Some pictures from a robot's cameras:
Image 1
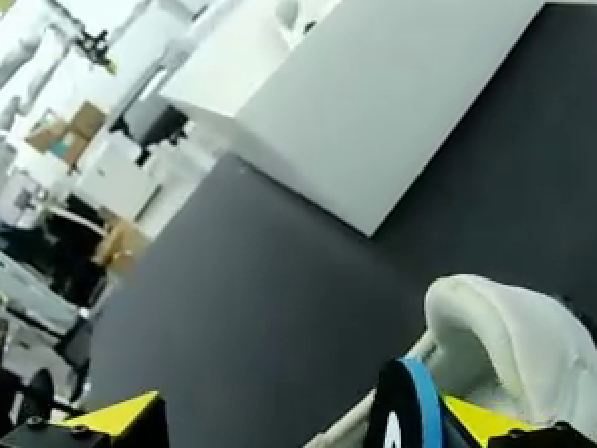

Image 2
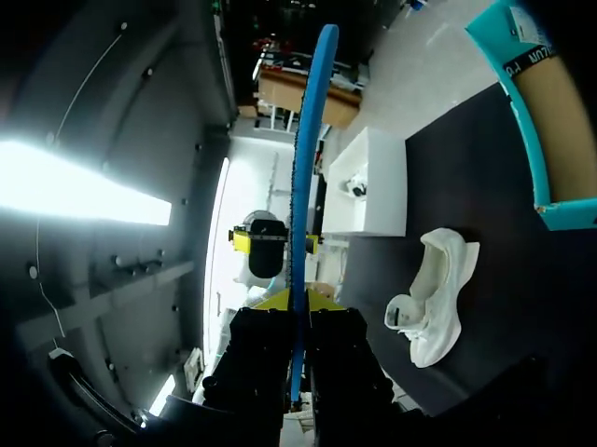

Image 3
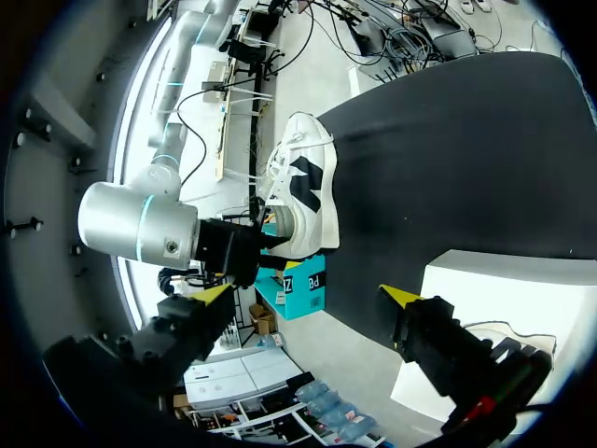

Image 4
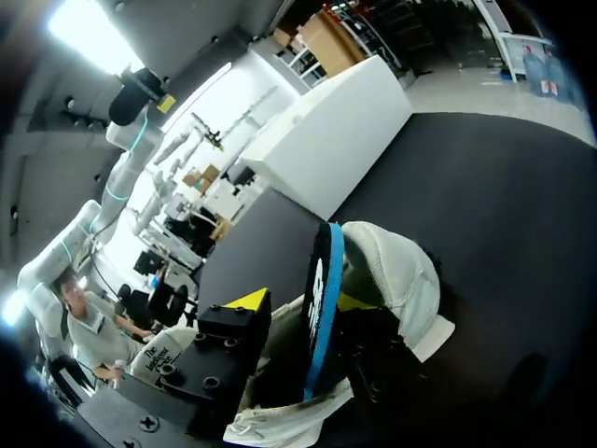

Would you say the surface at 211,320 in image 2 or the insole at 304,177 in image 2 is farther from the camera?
the surface at 211,320 in image 2
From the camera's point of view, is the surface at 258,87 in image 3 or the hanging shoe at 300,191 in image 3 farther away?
the surface at 258,87 in image 3
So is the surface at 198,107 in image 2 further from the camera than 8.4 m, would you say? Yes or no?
no
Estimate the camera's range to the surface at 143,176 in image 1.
about 3.502 m
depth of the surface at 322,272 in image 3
about 0.644 m
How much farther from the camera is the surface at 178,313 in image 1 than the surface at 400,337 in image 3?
0.390 m
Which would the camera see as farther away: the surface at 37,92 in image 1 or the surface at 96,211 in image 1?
the surface at 96,211 in image 1
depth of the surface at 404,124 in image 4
about 0.317 m
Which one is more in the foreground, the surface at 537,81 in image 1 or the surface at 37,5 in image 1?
the surface at 537,81 in image 1
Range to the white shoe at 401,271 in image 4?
about 0.087 m
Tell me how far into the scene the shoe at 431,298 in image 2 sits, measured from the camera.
about 0.243 m
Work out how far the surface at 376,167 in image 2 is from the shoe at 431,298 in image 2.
about 0.360 m
